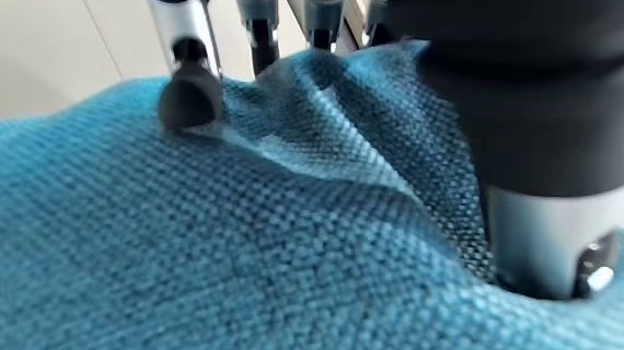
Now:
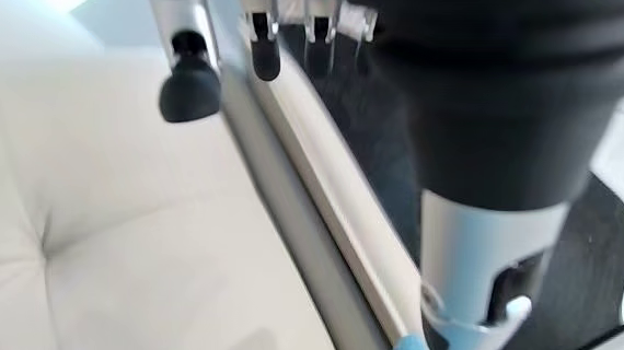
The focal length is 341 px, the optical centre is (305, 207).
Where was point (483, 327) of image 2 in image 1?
on the gripper
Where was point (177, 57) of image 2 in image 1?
on the gripper
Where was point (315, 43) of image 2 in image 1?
moved
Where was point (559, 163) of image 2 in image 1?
on the gripper
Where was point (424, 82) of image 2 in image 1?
on the gripper
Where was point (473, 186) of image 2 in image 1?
on the gripper
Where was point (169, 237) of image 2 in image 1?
out of view
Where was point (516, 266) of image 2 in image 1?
on the gripper
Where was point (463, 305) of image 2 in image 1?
on the gripper
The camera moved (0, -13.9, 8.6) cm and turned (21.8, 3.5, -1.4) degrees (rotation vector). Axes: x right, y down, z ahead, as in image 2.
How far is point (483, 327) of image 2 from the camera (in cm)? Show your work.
Same point in image 1: it moves with the camera, so can't triangulate
Estimated depth ≈ 7.4 cm
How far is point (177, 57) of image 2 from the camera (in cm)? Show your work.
Same point in image 1: it moves with the camera, so can't triangulate
Estimated depth ≈ 11.5 cm
